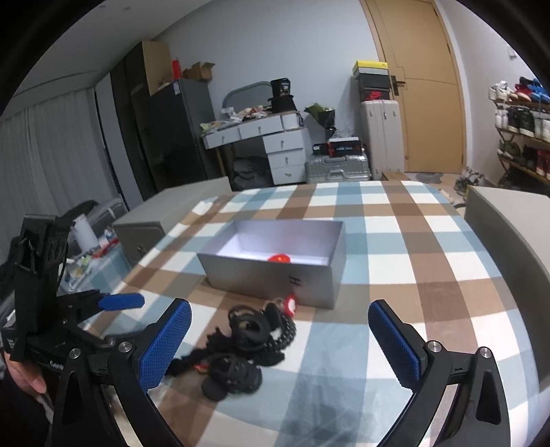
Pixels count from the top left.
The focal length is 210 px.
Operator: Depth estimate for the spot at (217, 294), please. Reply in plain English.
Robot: Approximately 29.0cm.
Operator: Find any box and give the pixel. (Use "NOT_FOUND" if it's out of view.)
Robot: (248, 275)
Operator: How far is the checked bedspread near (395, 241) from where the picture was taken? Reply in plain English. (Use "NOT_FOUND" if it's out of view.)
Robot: The checked bedspread near (395, 241) sits about 31.0cm away.
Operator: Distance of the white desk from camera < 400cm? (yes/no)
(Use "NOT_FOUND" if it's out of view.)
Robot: Yes
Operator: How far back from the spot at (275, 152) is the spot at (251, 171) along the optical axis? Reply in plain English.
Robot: 30.5cm, approximately.
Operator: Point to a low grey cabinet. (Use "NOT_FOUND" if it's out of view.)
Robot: (137, 234)
